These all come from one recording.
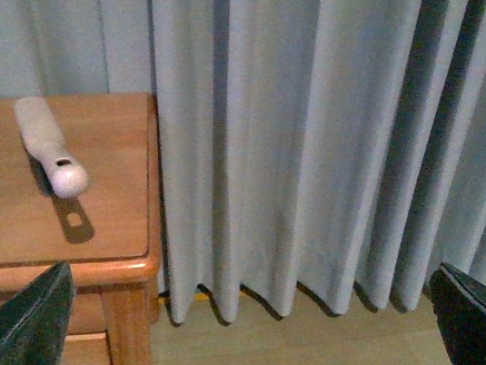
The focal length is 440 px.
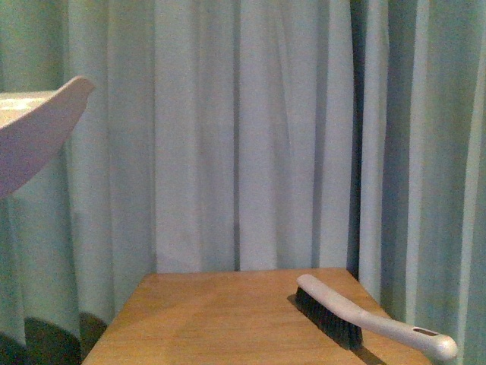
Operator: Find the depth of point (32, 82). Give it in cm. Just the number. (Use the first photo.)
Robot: 66.0
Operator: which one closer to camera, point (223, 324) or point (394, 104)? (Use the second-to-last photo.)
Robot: point (394, 104)
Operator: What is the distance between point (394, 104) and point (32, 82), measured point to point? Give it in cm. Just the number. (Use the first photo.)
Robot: 58.2
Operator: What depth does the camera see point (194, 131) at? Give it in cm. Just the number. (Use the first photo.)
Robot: 74.9
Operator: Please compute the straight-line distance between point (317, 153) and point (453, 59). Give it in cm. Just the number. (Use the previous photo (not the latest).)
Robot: 26.9
